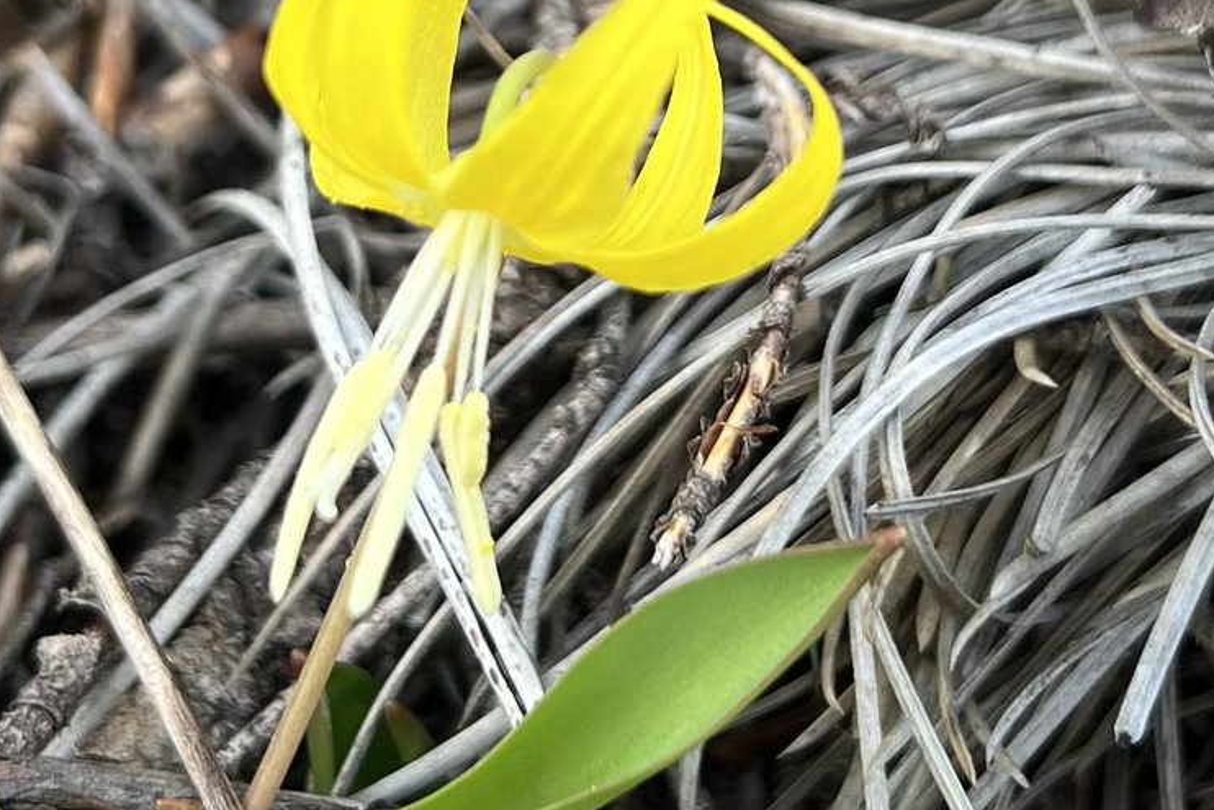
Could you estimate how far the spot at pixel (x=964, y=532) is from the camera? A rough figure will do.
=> Roughly 9 in
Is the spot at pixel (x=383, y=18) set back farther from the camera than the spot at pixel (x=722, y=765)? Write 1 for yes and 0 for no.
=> 0
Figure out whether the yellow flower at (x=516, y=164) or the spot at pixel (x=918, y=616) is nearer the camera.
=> The yellow flower at (x=516, y=164)
